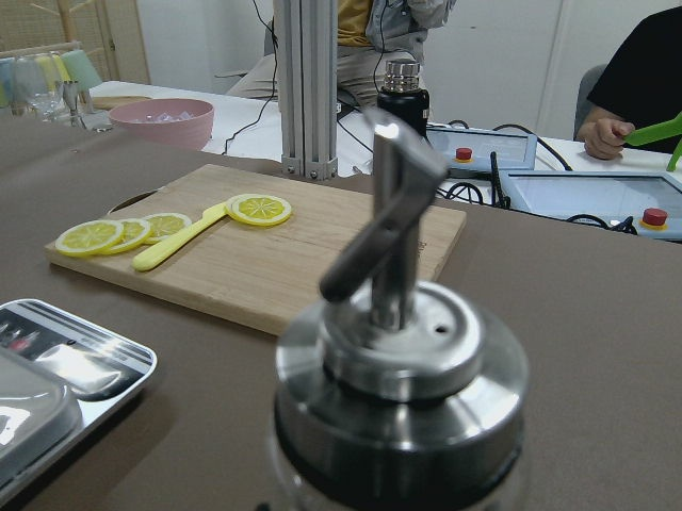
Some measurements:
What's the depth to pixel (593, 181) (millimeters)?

About 832 millimeters

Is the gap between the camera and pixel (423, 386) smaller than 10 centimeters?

No

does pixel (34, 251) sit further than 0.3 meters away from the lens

Yes

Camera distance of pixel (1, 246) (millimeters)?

About 473 millimeters

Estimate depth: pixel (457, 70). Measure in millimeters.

About 2311 millimeters

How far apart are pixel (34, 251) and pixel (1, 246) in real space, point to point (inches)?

About 1.5 inches

